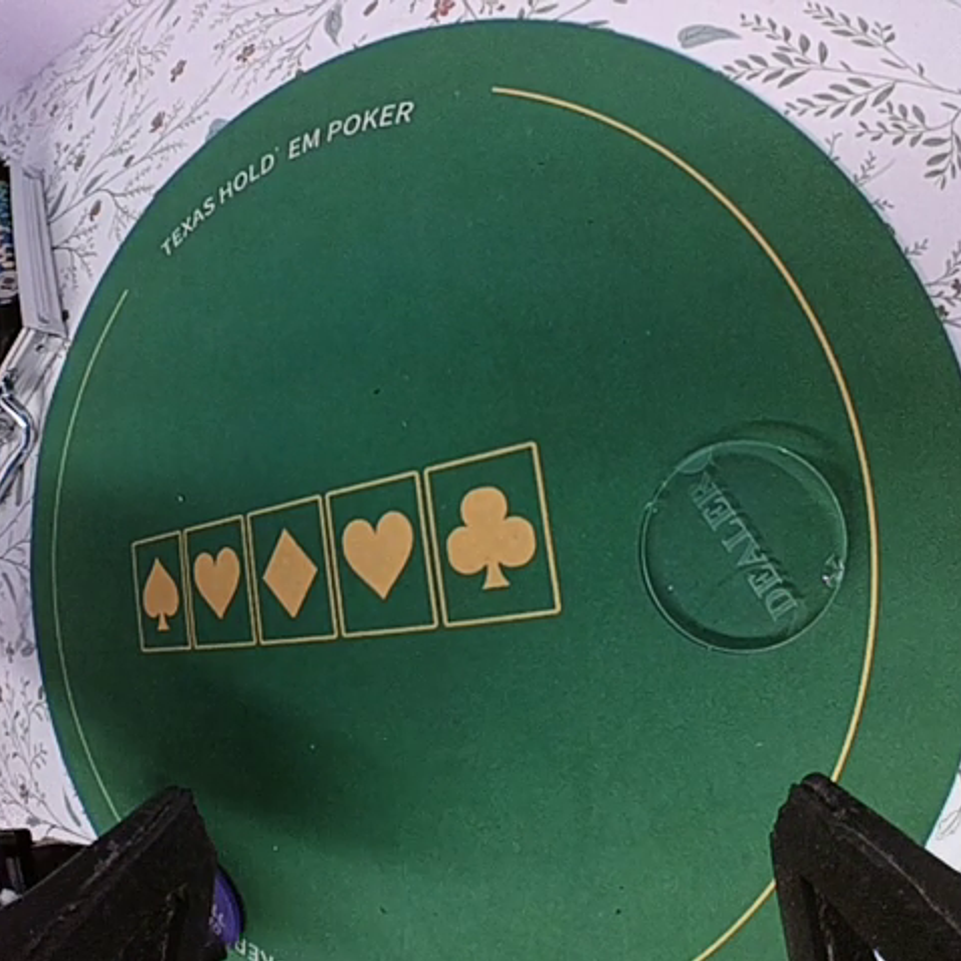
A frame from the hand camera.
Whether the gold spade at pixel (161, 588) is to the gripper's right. no
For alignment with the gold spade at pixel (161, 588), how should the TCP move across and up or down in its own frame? 15.6 centimetres to the left / 9.0 centimetres down
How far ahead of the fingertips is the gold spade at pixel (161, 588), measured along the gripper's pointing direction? 19.1 centimetres
